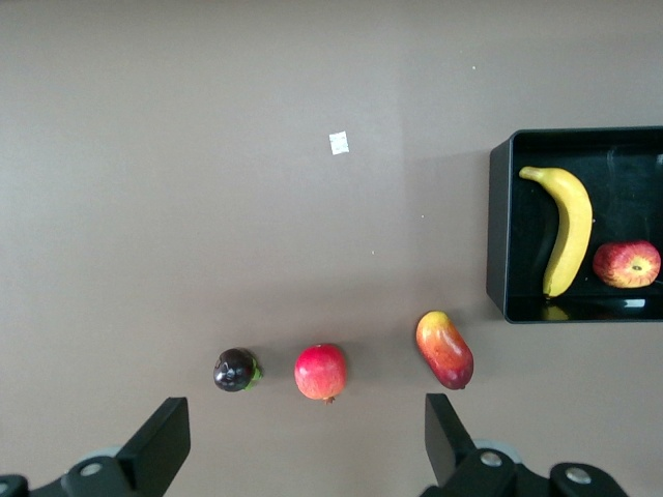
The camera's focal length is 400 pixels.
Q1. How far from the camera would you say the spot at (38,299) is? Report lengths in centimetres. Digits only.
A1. 63.4

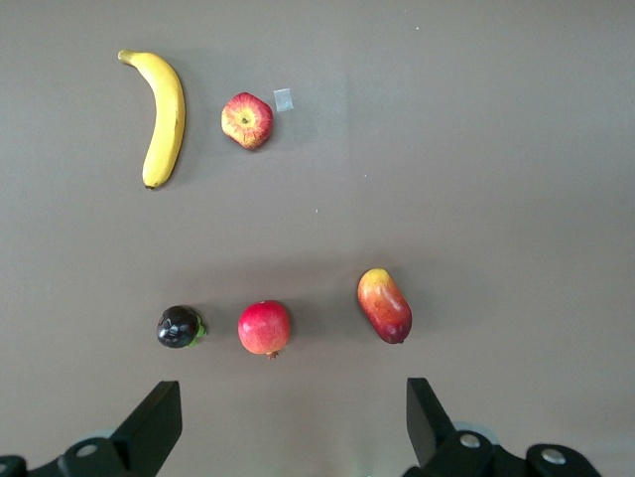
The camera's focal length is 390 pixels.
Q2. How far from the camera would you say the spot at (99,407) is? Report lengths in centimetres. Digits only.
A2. 63.8

